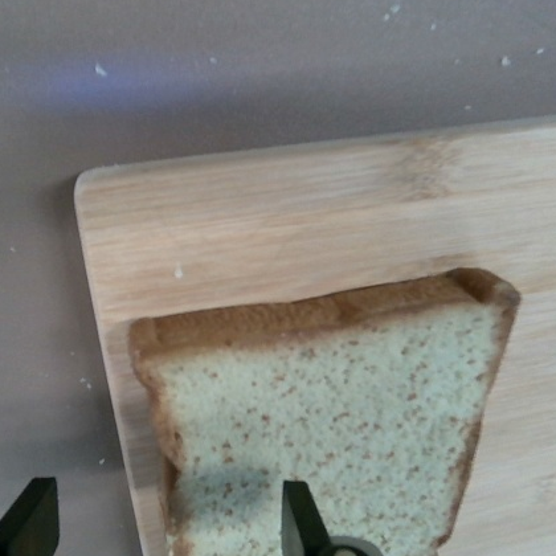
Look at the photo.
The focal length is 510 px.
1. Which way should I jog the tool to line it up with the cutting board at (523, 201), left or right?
Right.
